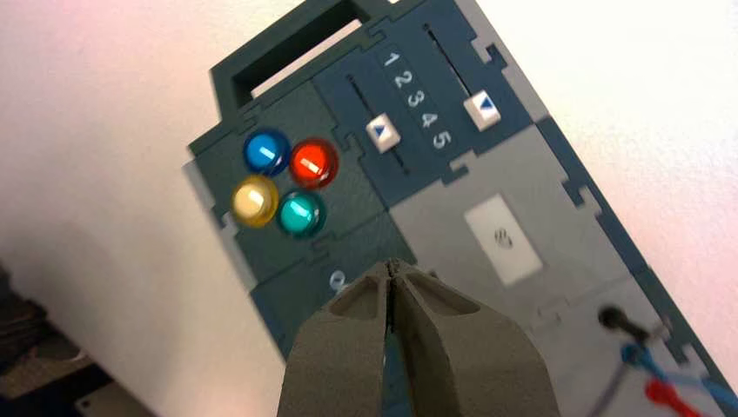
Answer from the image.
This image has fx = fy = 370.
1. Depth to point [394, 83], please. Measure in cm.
23.0
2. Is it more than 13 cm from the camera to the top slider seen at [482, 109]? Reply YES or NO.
YES.
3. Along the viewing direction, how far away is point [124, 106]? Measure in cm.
37.2
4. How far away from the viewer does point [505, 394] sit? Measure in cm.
7.0
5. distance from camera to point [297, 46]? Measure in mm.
258
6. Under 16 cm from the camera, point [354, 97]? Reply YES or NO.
NO.
